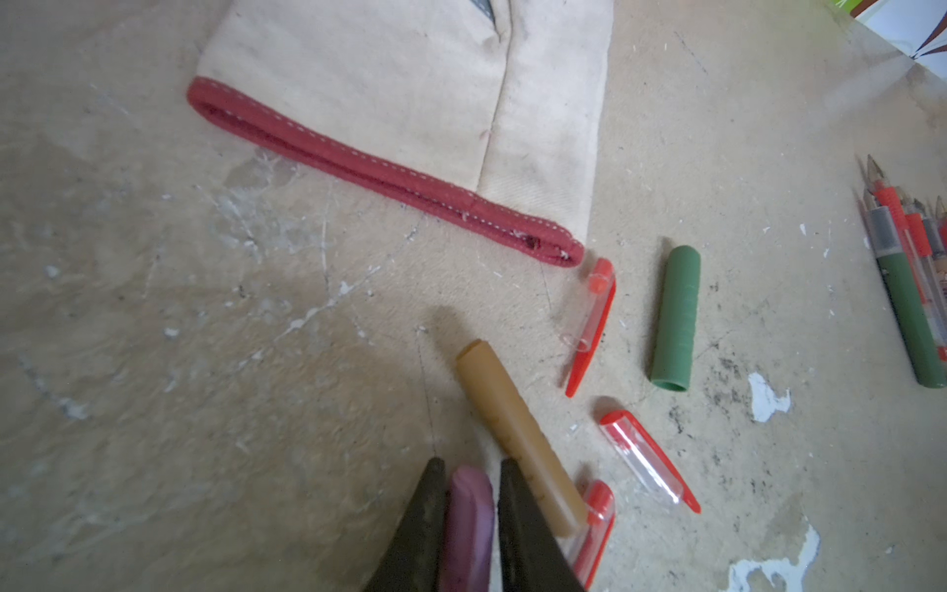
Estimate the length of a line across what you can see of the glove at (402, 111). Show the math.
True size ~ 13.6 cm
Opposite edges: (188, 86), (597, 135)
Size in pixels = sqrt((597 - 188)**2 + (135 - 86)**2) = 412 px
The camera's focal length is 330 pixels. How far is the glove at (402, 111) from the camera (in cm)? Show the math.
Depth = focal length * true size / size in pixels = 330 * 13.6 / 412 = 10.9 cm
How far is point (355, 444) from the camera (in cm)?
9.3
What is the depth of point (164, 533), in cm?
7.6
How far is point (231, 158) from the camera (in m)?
0.097
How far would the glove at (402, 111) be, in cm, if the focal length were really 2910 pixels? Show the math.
Depth = focal length * true size / size in pixels = 2910 * 13.6 / 412 = 96.1 cm
